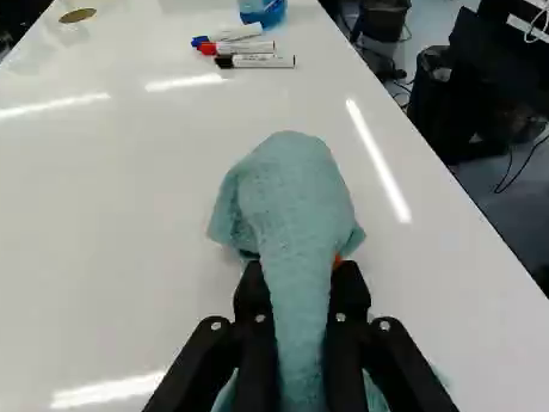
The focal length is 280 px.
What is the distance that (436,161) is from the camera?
0.28 metres

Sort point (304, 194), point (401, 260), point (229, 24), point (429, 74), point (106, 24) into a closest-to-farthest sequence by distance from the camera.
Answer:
point (304, 194) → point (401, 260) → point (229, 24) → point (106, 24) → point (429, 74)

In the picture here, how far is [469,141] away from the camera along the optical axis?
49.78 inches

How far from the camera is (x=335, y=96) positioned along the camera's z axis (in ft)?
1.19

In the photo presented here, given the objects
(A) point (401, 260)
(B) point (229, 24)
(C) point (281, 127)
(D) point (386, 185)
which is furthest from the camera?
(B) point (229, 24)

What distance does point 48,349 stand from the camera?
0.672 feet

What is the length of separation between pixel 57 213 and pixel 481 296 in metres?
0.37

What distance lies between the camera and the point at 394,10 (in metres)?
1.51

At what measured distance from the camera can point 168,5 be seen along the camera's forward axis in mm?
625

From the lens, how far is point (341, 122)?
0.33 metres

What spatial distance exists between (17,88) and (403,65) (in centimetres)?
200.7

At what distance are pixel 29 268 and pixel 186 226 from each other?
127 mm

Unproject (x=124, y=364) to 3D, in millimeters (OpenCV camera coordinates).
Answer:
(-97, 103, 193)

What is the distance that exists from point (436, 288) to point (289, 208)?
0.14m

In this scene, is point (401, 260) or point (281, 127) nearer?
point (401, 260)

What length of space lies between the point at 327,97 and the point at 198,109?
16.5 centimetres

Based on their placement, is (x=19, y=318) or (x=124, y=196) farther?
(x=124, y=196)

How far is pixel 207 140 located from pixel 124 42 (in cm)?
33.9

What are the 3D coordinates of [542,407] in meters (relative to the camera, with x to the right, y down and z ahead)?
(0.157, 0.119, 0.150)

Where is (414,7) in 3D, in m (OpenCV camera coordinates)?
(1.237, -1.750, 2.394)

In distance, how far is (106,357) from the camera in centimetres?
19.7

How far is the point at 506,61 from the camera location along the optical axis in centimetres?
59.7

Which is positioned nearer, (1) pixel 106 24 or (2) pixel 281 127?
(2) pixel 281 127
